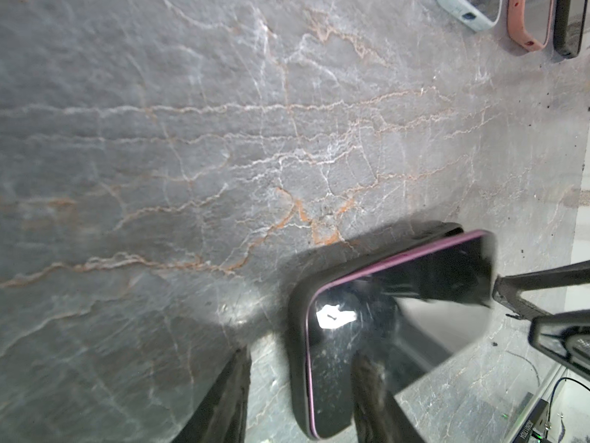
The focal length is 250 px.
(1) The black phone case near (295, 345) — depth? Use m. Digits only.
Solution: 0.107
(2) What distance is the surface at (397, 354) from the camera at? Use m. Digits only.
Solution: 0.139
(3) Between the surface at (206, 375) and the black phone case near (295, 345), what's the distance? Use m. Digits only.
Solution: 0.036
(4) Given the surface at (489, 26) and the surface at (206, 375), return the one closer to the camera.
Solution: surface at (206, 375)
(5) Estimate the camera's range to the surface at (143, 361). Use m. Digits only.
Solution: 0.081
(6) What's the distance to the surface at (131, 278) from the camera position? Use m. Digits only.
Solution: 0.076
